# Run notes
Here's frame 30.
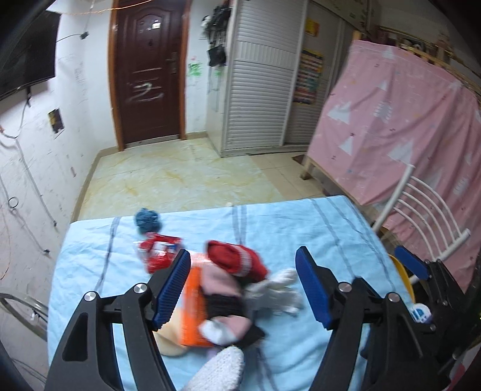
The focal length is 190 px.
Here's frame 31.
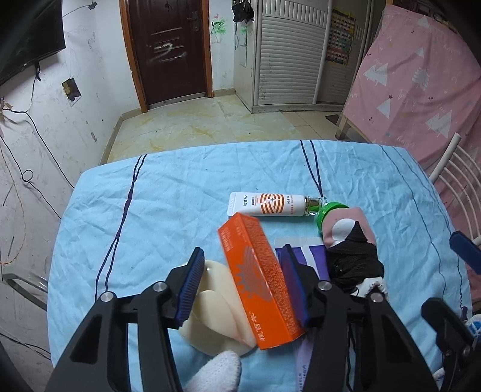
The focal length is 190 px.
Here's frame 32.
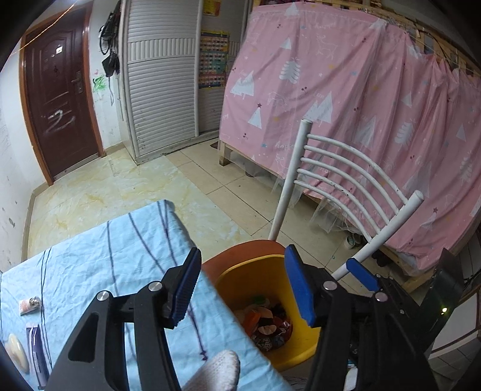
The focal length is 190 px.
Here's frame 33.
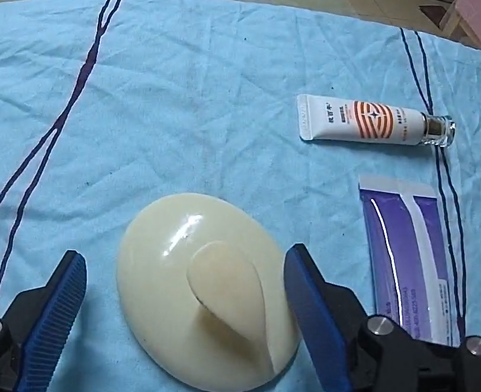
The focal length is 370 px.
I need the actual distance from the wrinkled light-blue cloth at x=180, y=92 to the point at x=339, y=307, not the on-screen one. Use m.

0.130m

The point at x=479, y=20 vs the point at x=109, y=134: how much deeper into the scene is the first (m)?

1.027m

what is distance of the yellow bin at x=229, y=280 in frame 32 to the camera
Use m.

0.356m

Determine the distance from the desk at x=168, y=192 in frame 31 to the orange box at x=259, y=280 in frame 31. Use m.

0.127m

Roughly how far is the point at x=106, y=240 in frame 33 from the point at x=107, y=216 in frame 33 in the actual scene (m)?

0.011m

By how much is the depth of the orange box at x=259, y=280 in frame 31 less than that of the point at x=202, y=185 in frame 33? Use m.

0.054m

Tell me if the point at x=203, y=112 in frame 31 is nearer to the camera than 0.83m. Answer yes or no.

no

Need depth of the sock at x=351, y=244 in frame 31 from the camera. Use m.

0.112m

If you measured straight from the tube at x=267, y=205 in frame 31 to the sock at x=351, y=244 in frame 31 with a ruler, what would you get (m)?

0.078m

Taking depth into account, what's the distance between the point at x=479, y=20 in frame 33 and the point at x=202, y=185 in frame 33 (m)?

1.654m

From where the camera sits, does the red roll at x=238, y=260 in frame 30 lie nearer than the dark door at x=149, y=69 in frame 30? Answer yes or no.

yes

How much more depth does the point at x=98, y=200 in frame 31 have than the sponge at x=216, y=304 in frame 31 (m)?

0.073m

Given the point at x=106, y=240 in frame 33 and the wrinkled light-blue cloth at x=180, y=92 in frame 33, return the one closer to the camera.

the point at x=106, y=240 in frame 33

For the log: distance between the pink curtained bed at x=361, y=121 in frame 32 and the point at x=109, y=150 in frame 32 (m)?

2.562m

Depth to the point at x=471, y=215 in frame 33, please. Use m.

0.170m

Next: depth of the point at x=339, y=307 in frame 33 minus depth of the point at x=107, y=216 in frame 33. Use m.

-0.050m

